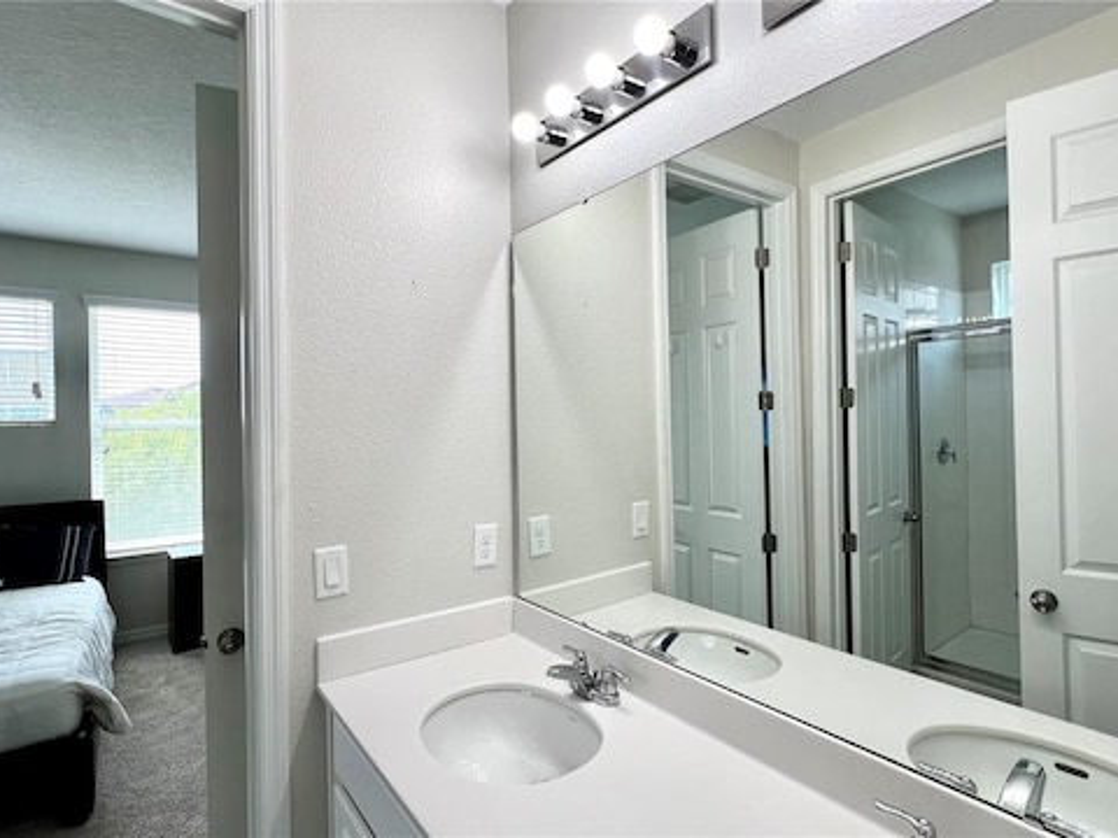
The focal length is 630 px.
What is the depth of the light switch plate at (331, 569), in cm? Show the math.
Endpoints: (330, 546), (332, 598)
True size ≈ 11.5 cm
Size in pixels = sqrt((332 - 330)^2 + (598 - 546)^2) = 52 px
Distance from the camera = focal length * true size / size in pixels = 630 * 11.5 / 52 = 139.3 cm
